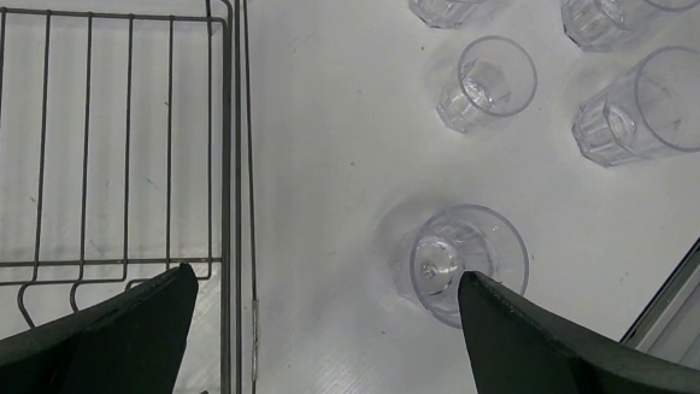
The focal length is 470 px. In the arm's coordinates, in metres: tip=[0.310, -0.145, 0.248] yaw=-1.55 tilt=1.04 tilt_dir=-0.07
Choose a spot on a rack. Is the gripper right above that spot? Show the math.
Rack: at (106, 135)
Where the gripper would land: (296, 289)
Offset right in the image ~ -0.153 m
Offset up in the image ~ 0.117 m
Image right, in the arm's axes = (cos(yaw), sin(yaw)) = (cos(-1.55), sin(-1.55)) = (0.021, -1.000)
Image up, in the arm's axes = (-sin(yaw), cos(yaw)) = (1.000, 0.021)
Move = offset right * image right + offset up * image up = -0.153 * (0.021, -1.000) + 0.117 * (1.000, 0.021) = (0.114, 0.155) m
New position = tip + move = (0.310, -0.145) + (0.114, 0.155) = (0.424, 0.010) m
Distance to move = sqrt(0.114**2 + 0.155**2) = 0.192 m
Lined up (within 0.02 m)? 0.192 >= 0.02, so no
